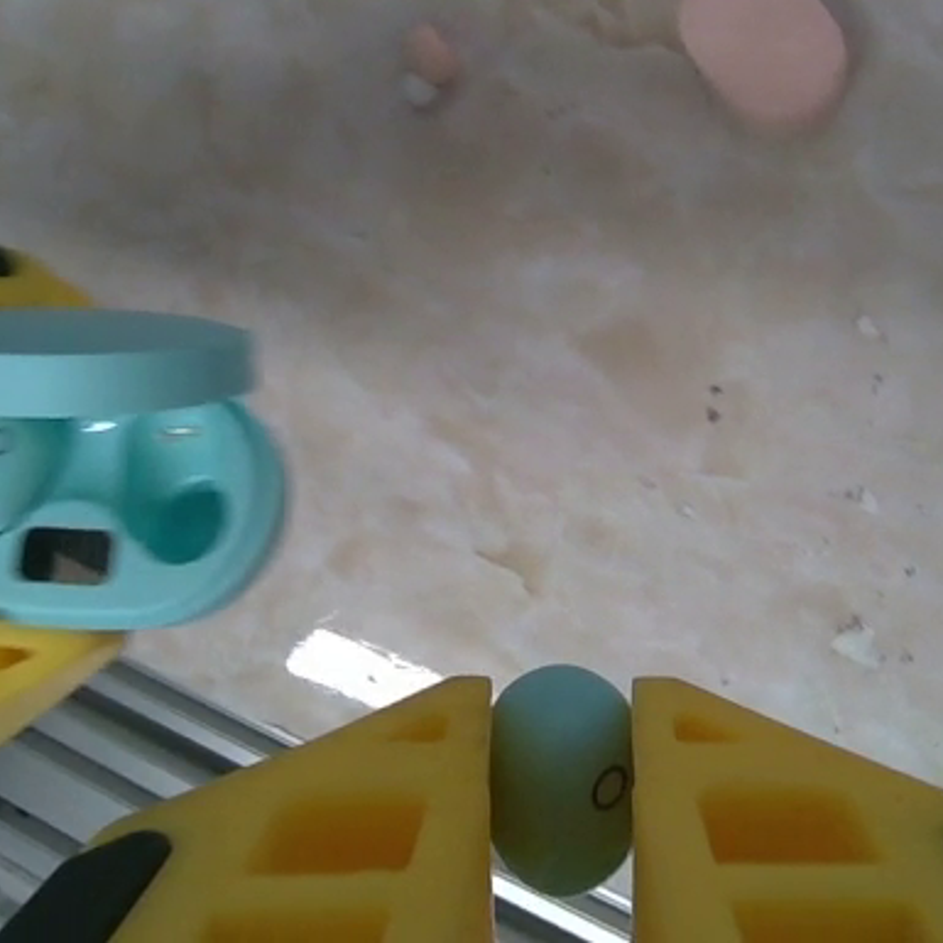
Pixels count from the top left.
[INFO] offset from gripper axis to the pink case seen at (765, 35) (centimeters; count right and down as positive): (6.4, -3.5)
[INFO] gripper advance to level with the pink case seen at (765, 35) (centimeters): 24.0
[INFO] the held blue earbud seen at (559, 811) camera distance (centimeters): 8.3
